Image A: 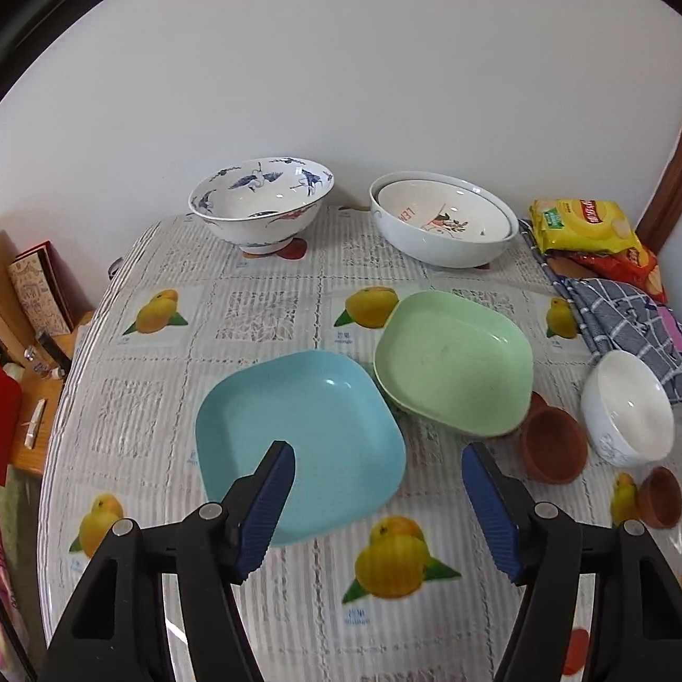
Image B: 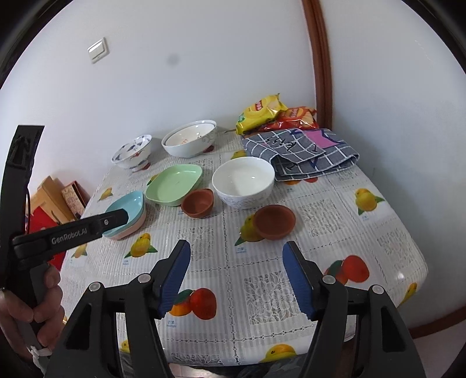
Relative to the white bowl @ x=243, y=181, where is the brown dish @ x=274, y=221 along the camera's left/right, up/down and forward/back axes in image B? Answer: 4.9 cm right / 7.5 cm down / 8.7 cm back.
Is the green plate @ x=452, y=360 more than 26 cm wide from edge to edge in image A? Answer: No.
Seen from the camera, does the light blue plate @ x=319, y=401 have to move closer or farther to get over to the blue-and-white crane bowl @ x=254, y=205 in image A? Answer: Farther.
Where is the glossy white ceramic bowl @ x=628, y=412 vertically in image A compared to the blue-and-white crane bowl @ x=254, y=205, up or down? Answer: Down.
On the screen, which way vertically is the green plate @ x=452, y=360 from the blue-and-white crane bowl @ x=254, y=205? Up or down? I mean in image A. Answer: Down.
